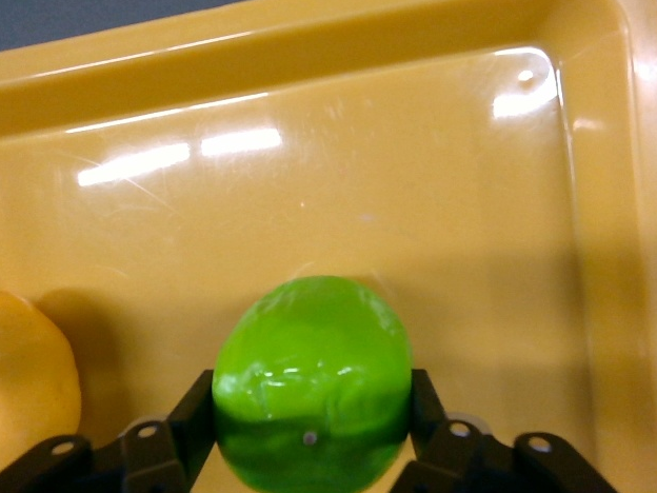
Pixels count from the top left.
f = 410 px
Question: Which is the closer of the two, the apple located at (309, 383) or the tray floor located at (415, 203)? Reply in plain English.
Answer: Between the apple located at (309, 383) and the tray floor located at (415, 203), the one that comes first in depth is the apple.

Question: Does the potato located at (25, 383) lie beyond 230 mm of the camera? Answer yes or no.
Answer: No

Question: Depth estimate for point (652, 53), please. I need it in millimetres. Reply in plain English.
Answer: Relative to the camera, point (652, 53) sits at a depth of 140 mm.

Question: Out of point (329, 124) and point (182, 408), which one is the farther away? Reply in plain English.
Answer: In terms of distance to the camera, between point (329, 124) and point (182, 408) the larger belongs to point (329, 124).

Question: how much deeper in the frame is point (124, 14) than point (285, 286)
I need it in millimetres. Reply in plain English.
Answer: Relative to point (285, 286), point (124, 14) is further back by 35 mm.

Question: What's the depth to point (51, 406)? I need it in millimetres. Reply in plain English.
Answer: In this image, the depth of point (51, 406) is roughly 166 mm.

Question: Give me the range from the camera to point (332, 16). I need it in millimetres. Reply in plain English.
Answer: From the look of it, point (332, 16) is 150 mm from the camera.

